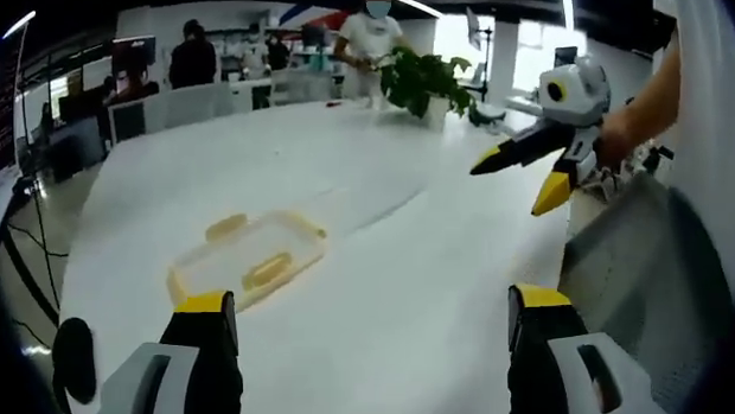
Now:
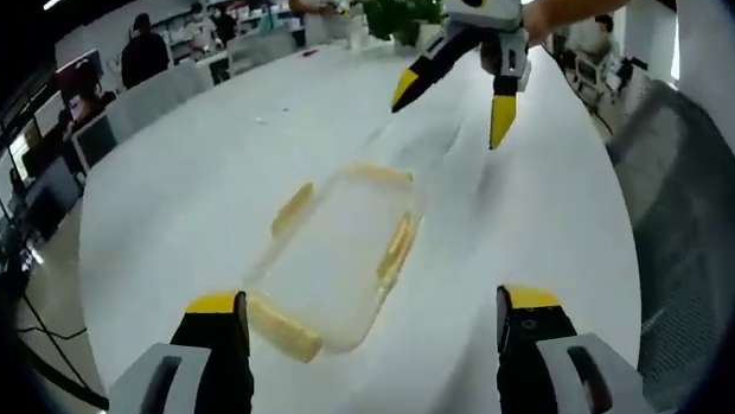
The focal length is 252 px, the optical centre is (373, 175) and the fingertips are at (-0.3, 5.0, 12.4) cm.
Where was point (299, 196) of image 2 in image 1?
[231, 220]
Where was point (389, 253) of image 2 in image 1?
[253, 275]
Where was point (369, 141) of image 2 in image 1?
[319, 195]
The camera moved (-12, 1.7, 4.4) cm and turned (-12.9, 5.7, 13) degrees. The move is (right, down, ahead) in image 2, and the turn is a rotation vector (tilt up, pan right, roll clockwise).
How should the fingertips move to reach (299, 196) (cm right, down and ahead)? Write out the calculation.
Same point in image 1: (231, 220)
Lens distortion: too large to triangulate
Depth by eye ≈ 21.2 cm
Right of the camera ≈ -6.5 cm
Down from the camera ≈ 1.8 cm
From the fingertips = (right, down, depth) - fingertips = (-6.5, 1.8, 21.2) - (-0.3, 5.0, 12.4) = (-6.2, -3.2, 8.8) cm
Between the fingers? no
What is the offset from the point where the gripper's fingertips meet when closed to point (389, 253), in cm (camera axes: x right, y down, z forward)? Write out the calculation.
Same point in image 1: (253, 275)
Lens distortion: too large to triangulate
Depth by eye ≈ 16.1 cm
Right of the camera ≈ 1.0 cm
Down from the camera ≈ 5.2 cm
From the fingertips = (right, down, depth) - fingertips = (1.0, 5.2, 16.1) - (-0.3, 5.0, 12.4) = (1.3, 0.2, 3.7) cm
Between the fingers? no
